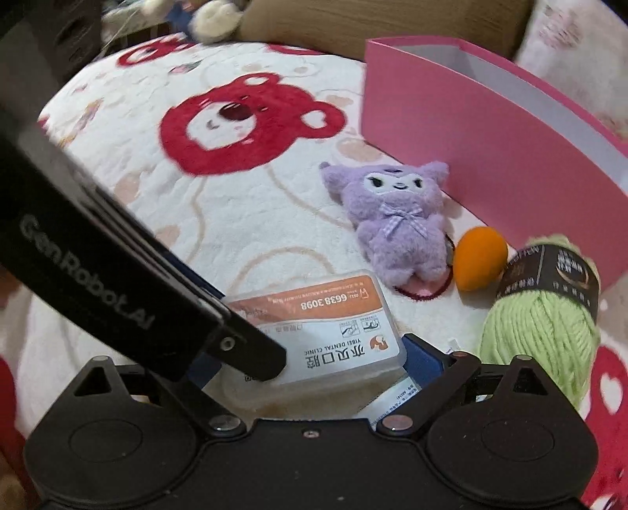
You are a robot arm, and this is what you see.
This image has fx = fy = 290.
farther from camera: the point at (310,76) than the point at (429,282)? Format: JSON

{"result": true}

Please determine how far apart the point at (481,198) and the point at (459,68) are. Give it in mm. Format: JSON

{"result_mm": 235}

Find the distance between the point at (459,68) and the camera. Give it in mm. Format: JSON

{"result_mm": 289}

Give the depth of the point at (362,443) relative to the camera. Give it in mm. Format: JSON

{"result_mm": 52}

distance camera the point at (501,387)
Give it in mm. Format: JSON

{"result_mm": 64}

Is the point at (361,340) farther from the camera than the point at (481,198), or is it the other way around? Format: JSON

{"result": "point at (481,198)"}

